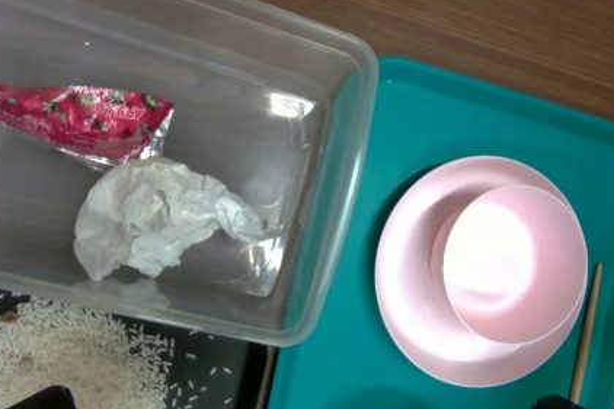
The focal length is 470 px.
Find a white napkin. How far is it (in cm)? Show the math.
Position in the image: (156, 207)
Edges: (75, 243), (225, 189)
Span in pixels = sqrt((225 - 75)^2 + (243 - 189)^2) = 159 px
Actual span ≈ 10.3 cm
Distance = focal length * actual span / span in pixels = 470 * 10.3 / 159 = 30.4 cm
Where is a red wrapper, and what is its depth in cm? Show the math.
Position in the image: (102, 122)
Edges: (57, 147), (64, 87)
Span in pixels = sqrt((64 - 57)^2 + (147 - 87)^2) = 60 px
Actual span ≈ 4.1 cm
Distance = focal length * actual span / span in pixels = 470 * 4.1 / 60 = 32.1 cm
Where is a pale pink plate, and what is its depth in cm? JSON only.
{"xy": [470, 361], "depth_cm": 39.0}
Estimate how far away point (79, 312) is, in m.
0.346
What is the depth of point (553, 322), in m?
0.367
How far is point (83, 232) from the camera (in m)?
0.301
